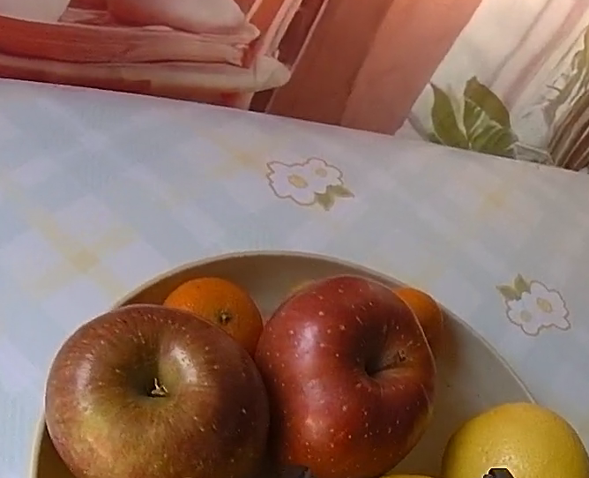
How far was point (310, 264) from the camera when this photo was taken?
26.1 centimetres

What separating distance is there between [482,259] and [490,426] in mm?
149

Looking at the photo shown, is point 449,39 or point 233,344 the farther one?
point 449,39

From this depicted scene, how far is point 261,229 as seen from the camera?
12.01 inches

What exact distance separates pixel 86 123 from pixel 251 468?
8.14 inches

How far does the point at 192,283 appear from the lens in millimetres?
231

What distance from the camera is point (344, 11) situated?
438 millimetres

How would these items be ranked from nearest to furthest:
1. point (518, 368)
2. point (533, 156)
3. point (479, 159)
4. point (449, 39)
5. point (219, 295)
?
point (219, 295) < point (518, 368) < point (479, 159) < point (449, 39) < point (533, 156)

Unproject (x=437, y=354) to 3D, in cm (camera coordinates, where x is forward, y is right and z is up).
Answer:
(26.5, 5.9, -4.7)

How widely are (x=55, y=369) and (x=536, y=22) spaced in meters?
0.429

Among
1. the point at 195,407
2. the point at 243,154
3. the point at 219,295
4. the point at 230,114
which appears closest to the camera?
the point at 195,407

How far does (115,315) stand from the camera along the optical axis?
7.12 inches

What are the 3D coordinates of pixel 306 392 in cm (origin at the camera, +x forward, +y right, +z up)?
(18.7, 0.3, -4.4)

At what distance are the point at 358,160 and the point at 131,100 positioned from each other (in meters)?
0.129

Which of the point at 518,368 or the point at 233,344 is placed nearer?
the point at 233,344

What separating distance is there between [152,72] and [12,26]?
0.104 metres

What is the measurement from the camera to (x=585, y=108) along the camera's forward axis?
1.756ft

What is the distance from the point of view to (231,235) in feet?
0.973

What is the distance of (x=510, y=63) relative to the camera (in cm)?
49.3

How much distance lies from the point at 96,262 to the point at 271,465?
0.119 metres

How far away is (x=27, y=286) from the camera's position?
9.63 inches

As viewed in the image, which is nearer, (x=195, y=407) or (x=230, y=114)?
(x=195, y=407)

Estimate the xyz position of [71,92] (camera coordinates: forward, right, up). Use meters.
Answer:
(0.336, -0.120, 0.080)
